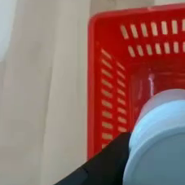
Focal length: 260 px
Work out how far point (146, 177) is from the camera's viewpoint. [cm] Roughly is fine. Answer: Approximately 7 centimeters
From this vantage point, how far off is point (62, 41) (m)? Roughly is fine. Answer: Approximately 0.25 meters
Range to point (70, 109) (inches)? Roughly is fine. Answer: Approximately 9 inches
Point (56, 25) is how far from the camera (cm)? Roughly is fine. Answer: Approximately 26 centimeters
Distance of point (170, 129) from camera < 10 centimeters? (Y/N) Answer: Y
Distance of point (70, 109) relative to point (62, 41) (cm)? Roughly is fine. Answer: Approximately 6 centimeters
